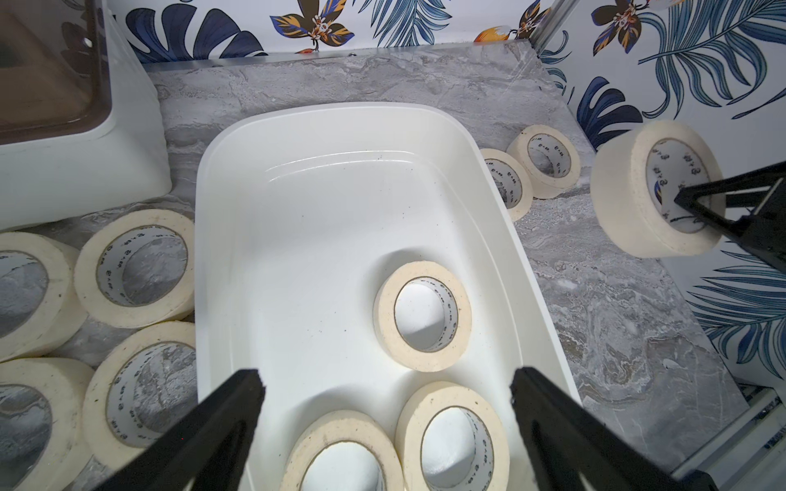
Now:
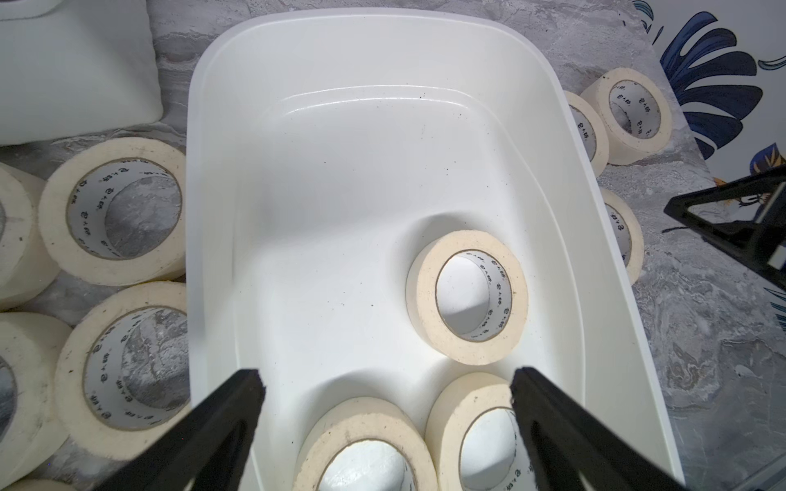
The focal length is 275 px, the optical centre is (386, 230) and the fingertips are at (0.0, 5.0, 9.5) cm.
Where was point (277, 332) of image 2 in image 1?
[265, 359]
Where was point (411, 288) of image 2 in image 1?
[375, 312]
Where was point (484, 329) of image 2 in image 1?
[439, 343]
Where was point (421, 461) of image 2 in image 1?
[388, 457]
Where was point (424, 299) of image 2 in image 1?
[385, 320]
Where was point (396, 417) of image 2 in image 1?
[366, 421]
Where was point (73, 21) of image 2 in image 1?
[120, 135]
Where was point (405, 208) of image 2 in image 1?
[369, 246]
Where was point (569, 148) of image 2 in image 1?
[488, 193]
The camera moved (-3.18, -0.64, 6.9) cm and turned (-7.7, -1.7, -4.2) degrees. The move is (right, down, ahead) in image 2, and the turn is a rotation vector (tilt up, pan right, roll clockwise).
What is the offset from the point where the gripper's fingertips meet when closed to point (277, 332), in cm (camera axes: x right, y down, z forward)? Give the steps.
Same point in image 1: (265, 359)
Lens distortion: small, but non-square pixels can throw off triangulation
Estimated depth ≈ 25.4 cm
Right of the camera ≈ -10.1 cm
Down from the camera ≈ 8.9 cm
From the fingertips = (right, down, depth) − fingertips = (-10.1, 8.9, 25.4) − (0.0, 5.0, 9.5) = (-10.1, 3.9, 15.9) cm
If I closed now, would that point be between the fingertips? no
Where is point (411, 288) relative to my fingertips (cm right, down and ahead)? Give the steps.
Same point in image 1: (375, 312)
Lens distortion: small
Corrected for the turn = (375, 312) rotated by (7.7, 1.7, 4.2) degrees = (379, 272)
Shift in x = 379 − 411 = -32 px
Pixels from centre = 379 − 386 = -7 px
Depth = (focal length × move right − pixels from centre × move ahead) / shift = (275 × (-3.18) − (-7) × 6.9) / (-32) = (-874.5 − (-48.3)) / (-32) = -826.2 / (-32) = 25.8 cm
Right of the camera ≈ 2.3 cm
Down from the camera ≈ 5.1 cm
From the fingertips = (right, down, depth) − fingertips = (2.3, 5.1, 25.8) − (0.0, 5.0, 9.5) = (2.3, 0.1, 16.3) cm
If I closed now, would that point be between the fingertips? no
